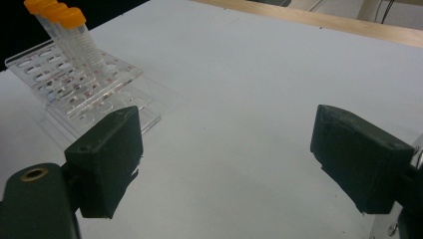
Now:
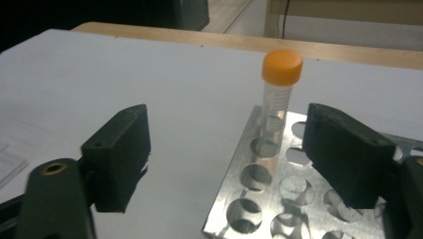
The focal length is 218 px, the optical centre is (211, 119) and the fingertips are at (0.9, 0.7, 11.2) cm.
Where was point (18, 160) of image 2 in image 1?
[154, 115]
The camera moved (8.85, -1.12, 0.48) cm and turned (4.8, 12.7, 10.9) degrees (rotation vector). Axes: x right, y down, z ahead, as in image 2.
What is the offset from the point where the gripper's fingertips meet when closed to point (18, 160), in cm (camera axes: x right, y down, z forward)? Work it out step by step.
Same point in image 1: (154, 115)
Lens distortion: small
With the camera's turn undone = (154, 115) rotated by (-4.8, -12.7, -10.9) degrees = (100, 150)
Parallax in x = 100 - 18 = 82 px
Pixels from centre = 100 - 211 = -111 px
Depth = (focal length × move right - pixels from centre × move ahead) / parallax = (218 × 8.85 - (-111) × 0.48) / 82 = (1929.3 - (-53.28)) / 82 = 1982.58 / 82 = 24.2 cm
Right of the camera ≈ -21.7 cm
Down from the camera ≈ 4.7 cm
From the fingertips = (right, down, depth) - fingertips = (-21.7, 4.7, 24.2) - (0.9, 0.7, 11.2) = (-22.6, 4.0, 13.0) cm
Would the fingertips close on that exact spot? no
